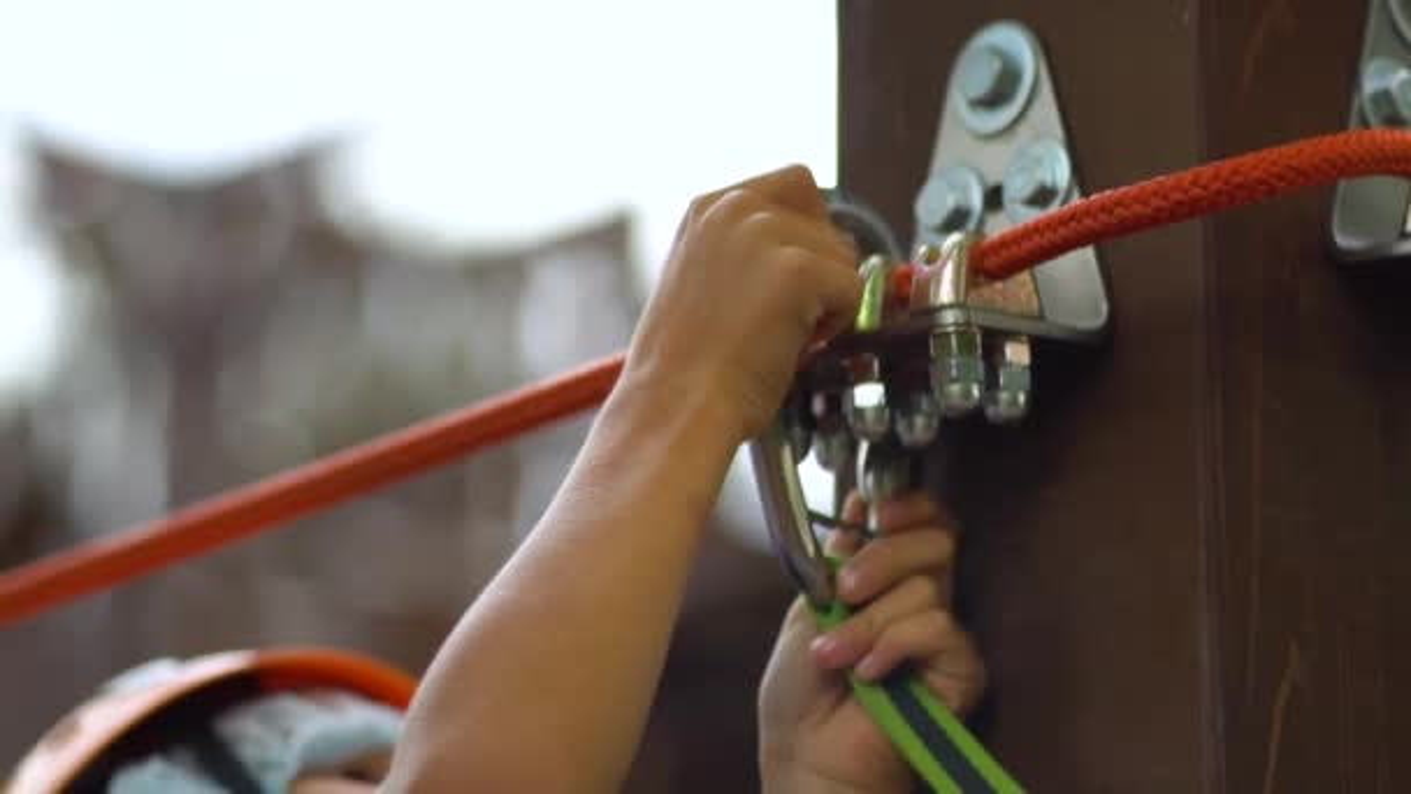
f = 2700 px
Q1. How far does the camera sit from the metal washer @ (1017, 59)? Measure in mm.
A1. 848 mm

Q2. The metal washer @ (1017, 59) — how long is it? Measure in mm.
A2. 37 mm

